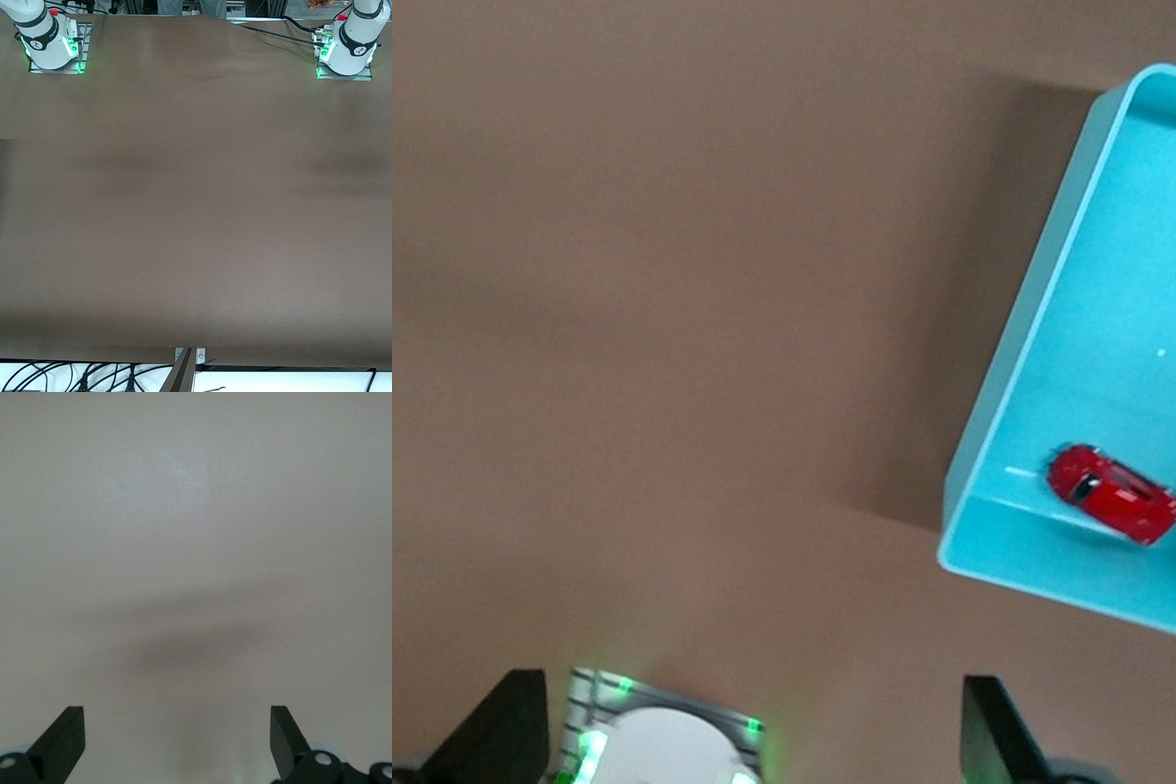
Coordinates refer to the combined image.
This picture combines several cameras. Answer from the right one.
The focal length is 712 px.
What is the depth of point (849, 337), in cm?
48.9
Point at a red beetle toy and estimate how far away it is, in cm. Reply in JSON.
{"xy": [1114, 495], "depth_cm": 49.4}
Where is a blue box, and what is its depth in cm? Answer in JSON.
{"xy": [1017, 369], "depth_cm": 39.0}
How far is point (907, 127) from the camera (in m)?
0.428
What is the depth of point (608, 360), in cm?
51.3
